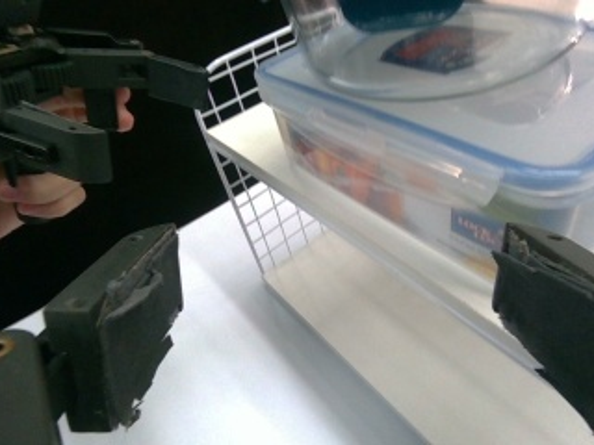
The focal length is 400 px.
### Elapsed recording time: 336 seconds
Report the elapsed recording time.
336 seconds

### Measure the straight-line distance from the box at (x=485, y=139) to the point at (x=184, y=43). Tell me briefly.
Around 115.9 centimetres, point to point.

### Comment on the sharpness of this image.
The image is somewhat soft and grainy, with little fine detail.

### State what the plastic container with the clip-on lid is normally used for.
It is normally used for storing food or other small items under a closed lid.

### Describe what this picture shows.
Dark gripper fingers are near a white shelf holding a clear plastic container with a blue-edged lid and a transparent item on top, while a hand and another black gripper appear at the upper left.

